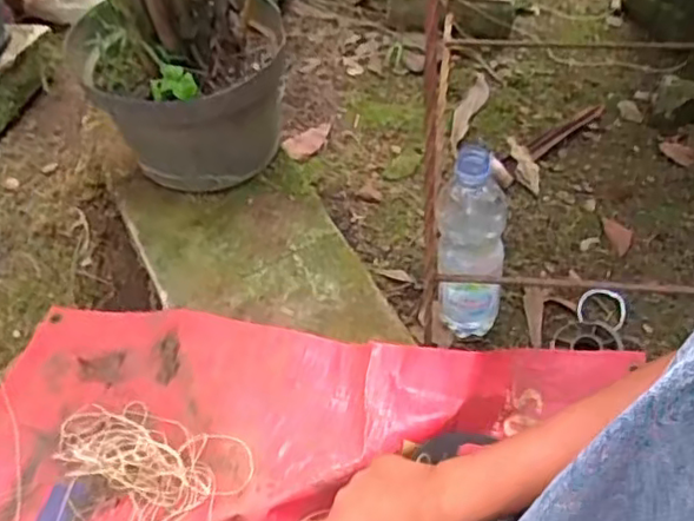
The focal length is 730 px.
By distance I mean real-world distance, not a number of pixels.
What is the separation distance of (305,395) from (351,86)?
0.620 meters

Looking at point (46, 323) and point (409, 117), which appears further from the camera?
point (409, 117)

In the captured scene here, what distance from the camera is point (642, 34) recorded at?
1290 millimetres

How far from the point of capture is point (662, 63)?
1171 mm

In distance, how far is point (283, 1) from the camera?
138.2 cm

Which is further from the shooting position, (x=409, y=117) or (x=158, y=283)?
(x=409, y=117)

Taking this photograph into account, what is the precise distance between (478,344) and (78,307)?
0.461 metres

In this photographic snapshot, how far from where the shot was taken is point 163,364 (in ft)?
2.507

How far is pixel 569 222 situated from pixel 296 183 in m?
0.352

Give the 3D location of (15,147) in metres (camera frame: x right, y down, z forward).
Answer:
(-0.457, -0.153, 1.111)

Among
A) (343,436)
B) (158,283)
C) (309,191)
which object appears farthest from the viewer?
(309,191)

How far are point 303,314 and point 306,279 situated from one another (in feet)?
0.152

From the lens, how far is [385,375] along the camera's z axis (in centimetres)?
68.6

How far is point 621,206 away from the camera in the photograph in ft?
3.128

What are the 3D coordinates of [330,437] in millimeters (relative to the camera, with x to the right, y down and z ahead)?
(-14, 162, 662)

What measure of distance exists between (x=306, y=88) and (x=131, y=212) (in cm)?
41.0

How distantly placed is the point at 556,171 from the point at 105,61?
0.579 m

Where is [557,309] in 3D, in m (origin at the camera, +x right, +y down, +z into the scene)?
(0.249, 0.058, 0.838)

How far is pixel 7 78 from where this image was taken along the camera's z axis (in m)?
1.108

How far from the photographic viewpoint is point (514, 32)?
126.4 centimetres

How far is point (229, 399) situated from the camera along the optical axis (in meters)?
0.695

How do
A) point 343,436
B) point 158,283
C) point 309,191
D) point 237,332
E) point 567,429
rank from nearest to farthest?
1. point 567,429
2. point 343,436
3. point 237,332
4. point 158,283
5. point 309,191

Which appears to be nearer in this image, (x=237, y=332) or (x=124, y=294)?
(x=237, y=332)
